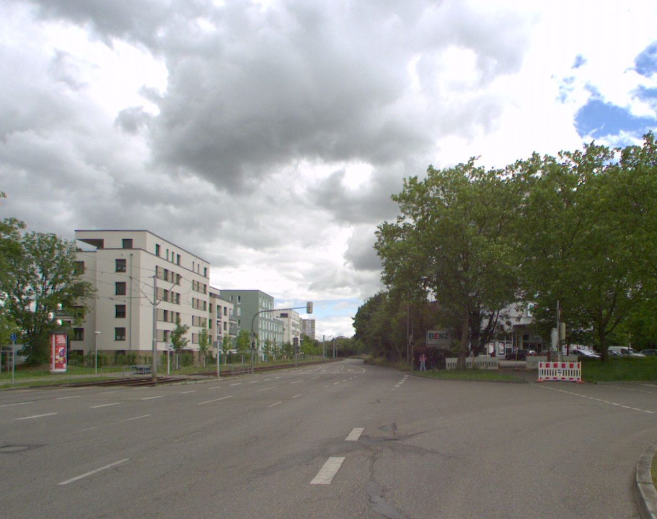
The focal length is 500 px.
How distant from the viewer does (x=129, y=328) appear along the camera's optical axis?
64.9 metres

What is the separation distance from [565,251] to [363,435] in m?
31.2

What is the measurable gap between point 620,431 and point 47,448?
10.3 m

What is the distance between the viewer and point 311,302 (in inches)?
1740

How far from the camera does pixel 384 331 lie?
58.8 metres

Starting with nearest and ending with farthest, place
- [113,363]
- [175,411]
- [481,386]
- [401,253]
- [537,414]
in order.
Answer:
[537,414] → [175,411] → [481,386] → [401,253] → [113,363]

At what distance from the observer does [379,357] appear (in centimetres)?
7586

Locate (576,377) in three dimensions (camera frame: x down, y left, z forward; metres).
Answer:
(5.96, -12.95, 23.98)

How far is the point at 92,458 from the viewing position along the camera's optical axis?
24.7 ft

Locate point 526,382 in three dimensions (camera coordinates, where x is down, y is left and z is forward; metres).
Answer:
(6.37, -10.58, 24.80)

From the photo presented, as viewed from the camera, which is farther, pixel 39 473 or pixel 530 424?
pixel 530 424

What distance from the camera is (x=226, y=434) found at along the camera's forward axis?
9.46 metres

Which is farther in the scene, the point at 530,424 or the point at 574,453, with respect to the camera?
the point at 530,424

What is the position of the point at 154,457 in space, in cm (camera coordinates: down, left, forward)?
(297, 261, 743)

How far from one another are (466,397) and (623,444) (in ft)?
28.9

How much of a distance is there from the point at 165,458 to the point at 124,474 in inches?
39.7

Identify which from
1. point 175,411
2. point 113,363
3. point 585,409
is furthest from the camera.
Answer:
point 113,363

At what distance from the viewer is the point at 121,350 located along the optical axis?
212 ft

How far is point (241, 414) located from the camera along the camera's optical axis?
12.8 m

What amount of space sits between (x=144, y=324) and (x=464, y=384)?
52.0 metres

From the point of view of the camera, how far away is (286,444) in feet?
26.1

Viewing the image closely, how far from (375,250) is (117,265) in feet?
141

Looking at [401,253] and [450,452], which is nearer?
[450,452]
